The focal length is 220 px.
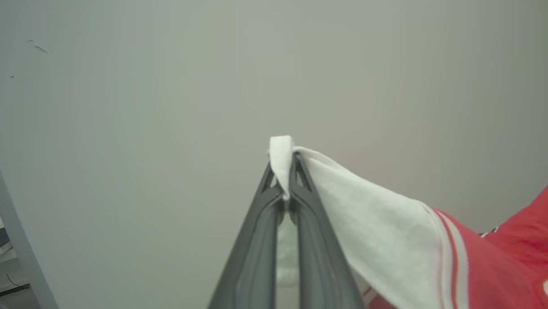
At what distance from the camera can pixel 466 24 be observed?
0.389 metres

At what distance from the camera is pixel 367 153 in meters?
0.379

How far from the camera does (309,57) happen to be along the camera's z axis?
0.346 meters

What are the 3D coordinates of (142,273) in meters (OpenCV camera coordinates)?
(-0.218, 0.197, 0.368)

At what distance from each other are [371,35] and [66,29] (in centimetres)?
48.0

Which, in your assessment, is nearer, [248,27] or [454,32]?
[248,27]

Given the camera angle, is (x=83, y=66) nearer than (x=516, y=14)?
Yes

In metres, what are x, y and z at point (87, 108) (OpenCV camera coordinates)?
(-0.282, -0.069, 0.322)

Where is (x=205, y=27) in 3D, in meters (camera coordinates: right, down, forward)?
(-0.104, -0.194, 0.324)

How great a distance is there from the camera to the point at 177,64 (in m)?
0.328

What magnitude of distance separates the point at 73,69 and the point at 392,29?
0.511 m

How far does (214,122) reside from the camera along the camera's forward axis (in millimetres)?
344

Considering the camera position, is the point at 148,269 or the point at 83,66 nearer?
the point at 83,66

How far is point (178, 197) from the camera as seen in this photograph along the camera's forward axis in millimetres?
356

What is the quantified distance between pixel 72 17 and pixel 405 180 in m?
0.604

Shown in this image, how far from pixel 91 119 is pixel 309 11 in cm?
37.6

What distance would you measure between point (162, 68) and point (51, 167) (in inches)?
9.12

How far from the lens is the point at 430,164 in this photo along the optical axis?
15.59 inches

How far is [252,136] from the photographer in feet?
1.159

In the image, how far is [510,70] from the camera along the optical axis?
1.373 feet

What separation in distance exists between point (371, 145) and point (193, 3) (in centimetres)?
36.5
